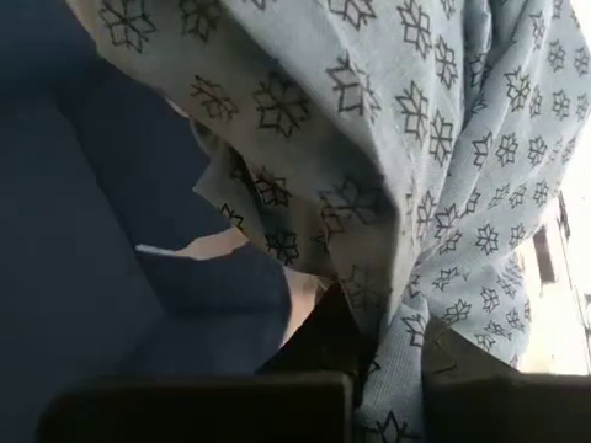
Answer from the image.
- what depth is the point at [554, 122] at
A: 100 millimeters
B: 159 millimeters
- A
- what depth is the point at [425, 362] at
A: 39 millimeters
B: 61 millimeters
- B
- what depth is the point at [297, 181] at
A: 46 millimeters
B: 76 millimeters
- B
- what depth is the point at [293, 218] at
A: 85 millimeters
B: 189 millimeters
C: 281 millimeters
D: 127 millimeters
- A
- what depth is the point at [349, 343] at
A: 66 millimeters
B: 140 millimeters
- A
